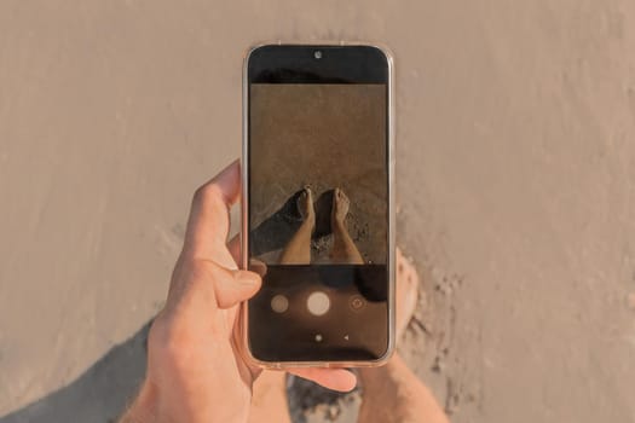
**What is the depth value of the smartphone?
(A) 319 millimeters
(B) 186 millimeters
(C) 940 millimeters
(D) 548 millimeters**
(D)

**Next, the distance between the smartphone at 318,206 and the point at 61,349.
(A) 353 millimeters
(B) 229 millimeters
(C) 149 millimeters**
(B)

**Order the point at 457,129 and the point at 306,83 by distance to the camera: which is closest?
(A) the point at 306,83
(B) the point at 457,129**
(A)

